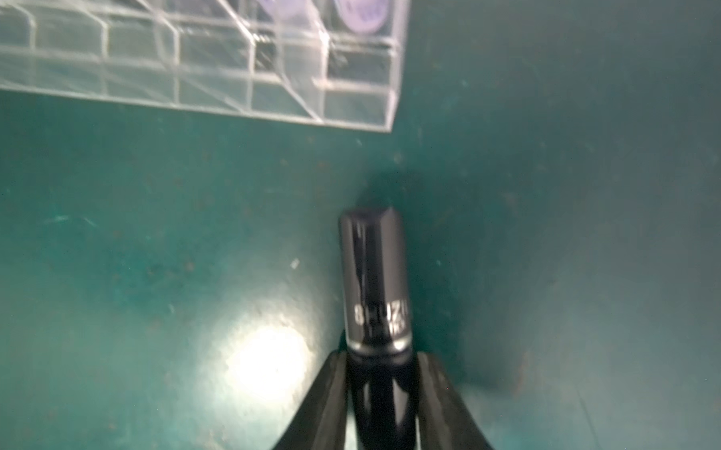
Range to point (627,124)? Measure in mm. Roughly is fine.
Approx. 87 millimetres.
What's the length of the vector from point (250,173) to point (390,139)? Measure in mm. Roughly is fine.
Approx. 51 millimetres.
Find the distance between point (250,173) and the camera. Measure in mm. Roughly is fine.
Approx. 97 millimetres.
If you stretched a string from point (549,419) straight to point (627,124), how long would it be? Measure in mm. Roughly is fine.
Approx. 103 millimetres.
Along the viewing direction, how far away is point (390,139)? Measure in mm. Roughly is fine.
Approx. 92 millimetres.
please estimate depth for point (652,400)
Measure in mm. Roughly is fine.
Approx. 95 millimetres.
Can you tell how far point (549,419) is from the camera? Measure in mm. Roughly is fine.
Approx. 98 millimetres.
